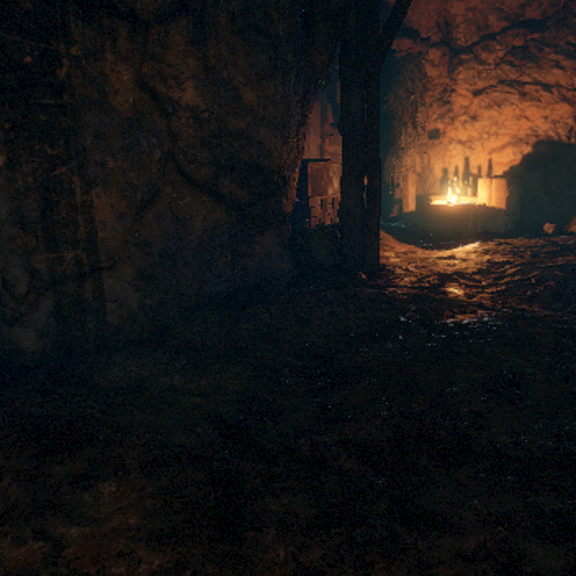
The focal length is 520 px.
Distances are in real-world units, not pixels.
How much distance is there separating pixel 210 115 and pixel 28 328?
3.03m

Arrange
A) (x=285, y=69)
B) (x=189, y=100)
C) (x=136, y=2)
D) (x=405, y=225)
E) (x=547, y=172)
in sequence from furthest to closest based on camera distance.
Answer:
(x=405, y=225), (x=547, y=172), (x=285, y=69), (x=189, y=100), (x=136, y=2)

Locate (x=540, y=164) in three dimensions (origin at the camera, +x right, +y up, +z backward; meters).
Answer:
(4.98, 2.48, -10.62)

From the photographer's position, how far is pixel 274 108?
6.50m

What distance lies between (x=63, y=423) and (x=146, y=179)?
279cm

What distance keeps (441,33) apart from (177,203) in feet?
25.6

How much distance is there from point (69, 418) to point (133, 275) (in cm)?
177

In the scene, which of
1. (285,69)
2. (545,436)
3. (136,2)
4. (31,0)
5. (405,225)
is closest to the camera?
(545,436)

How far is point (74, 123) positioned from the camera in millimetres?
4654

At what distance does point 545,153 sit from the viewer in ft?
34.4

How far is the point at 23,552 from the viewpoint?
2527 mm

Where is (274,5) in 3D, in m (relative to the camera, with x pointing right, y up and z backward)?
(-0.18, 3.37, -6.10)

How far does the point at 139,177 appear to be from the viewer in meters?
5.38

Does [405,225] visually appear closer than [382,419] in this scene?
No

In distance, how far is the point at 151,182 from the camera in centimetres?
554

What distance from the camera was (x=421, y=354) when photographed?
487 cm

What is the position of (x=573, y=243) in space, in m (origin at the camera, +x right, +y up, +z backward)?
(4.65, 0.76, -8.87)

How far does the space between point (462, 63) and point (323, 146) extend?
13.2ft

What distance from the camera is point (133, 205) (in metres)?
5.34

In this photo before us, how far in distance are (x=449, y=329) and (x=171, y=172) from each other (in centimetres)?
344

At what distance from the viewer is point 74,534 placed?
2.63 m

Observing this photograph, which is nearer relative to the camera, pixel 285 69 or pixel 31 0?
pixel 31 0
